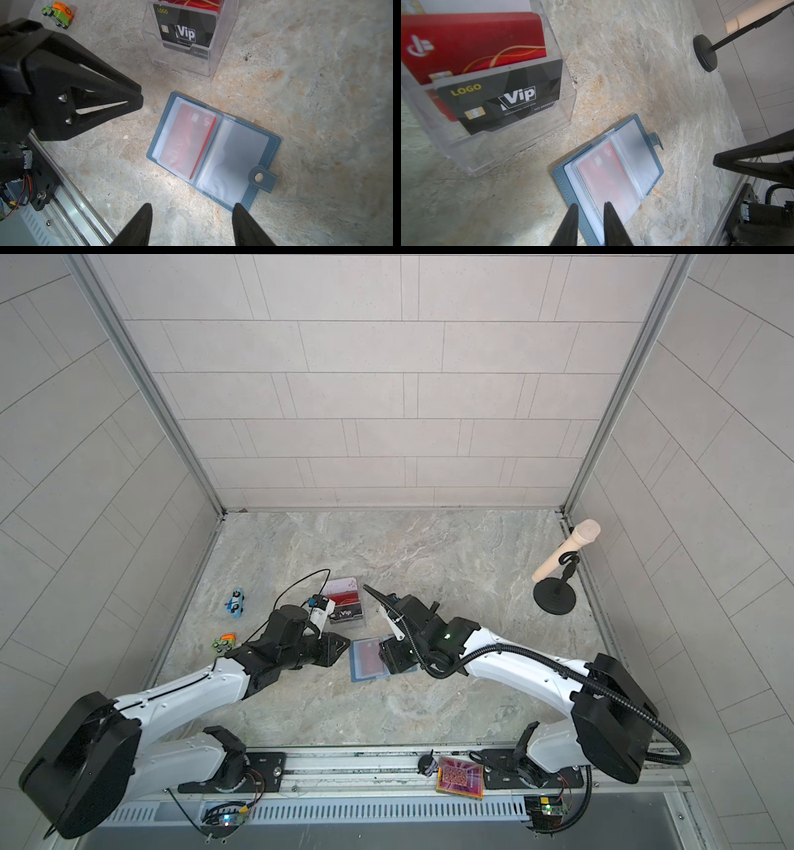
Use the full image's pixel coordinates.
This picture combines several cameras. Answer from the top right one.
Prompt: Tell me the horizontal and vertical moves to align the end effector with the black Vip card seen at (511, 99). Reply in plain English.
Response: I'd say 6.4 centimeters to the left and 5.8 centimeters up.

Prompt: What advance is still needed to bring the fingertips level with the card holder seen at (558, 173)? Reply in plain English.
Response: 5.1 centimeters along the approach axis.

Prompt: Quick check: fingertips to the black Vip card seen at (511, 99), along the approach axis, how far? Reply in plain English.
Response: Roughly 5.3 centimeters.

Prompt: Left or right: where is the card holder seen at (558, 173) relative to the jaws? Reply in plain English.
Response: From what I can see, left.

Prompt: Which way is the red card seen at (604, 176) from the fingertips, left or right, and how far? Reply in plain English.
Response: About 1.9 centimeters to the right, I think.

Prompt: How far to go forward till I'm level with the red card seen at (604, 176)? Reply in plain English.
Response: About 6.2 centimeters.

